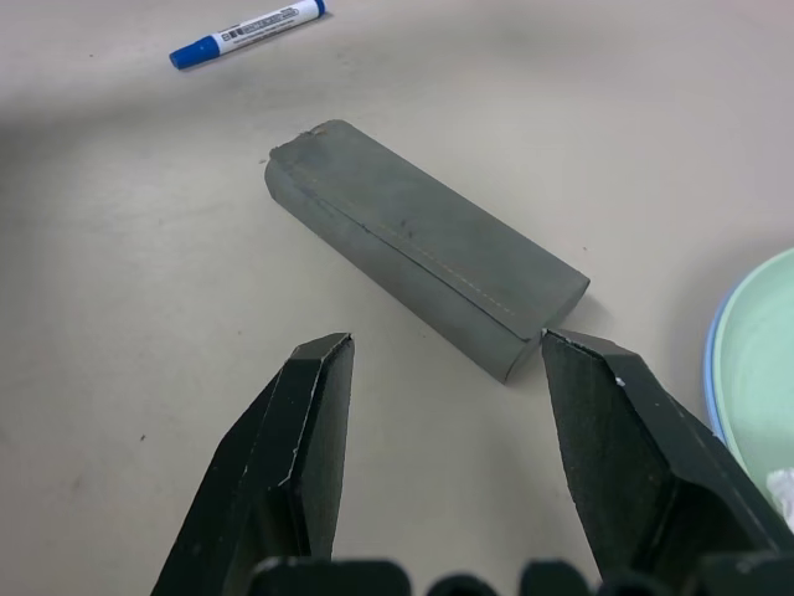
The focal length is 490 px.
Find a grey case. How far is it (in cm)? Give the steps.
Pixel: (423, 242)
Edge pixels: (378, 284), (453, 190)
Size in the image = √((453 - 378)² + (284 - 190)²) = 120 px
Actual size ≈ 4.9 cm
Distance from the camera = focal length × actual size / size in the image = 490 × 4.9 / 120 = 20.0 cm
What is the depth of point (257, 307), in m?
0.20
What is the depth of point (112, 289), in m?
0.20
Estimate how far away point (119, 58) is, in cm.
29.2
